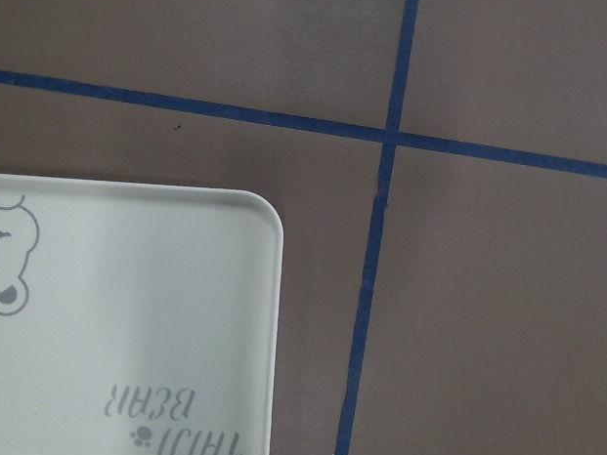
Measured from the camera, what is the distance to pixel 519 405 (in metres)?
0.34

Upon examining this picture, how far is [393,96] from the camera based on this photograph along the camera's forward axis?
0.34 m

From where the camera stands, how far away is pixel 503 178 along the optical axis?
1.128 feet

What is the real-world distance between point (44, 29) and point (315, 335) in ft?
1.01

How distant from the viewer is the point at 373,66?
343 millimetres

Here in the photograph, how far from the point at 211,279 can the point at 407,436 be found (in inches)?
7.44

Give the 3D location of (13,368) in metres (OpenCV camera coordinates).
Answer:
(-0.217, 0.106, 0.336)

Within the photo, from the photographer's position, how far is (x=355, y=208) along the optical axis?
342 mm

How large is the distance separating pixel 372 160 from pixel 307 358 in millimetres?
158

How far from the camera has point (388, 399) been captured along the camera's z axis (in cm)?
34.1

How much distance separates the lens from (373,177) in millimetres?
342

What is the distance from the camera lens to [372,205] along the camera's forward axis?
0.34 metres

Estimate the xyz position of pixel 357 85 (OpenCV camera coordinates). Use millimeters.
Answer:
(41, -108, 343)

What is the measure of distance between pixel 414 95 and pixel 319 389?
23.4cm

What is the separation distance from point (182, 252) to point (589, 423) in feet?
1.10

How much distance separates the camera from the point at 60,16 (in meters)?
0.34

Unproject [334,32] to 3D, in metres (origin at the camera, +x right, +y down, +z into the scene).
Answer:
(0.024, -0.148, 0.343)

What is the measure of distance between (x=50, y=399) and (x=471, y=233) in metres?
0.34
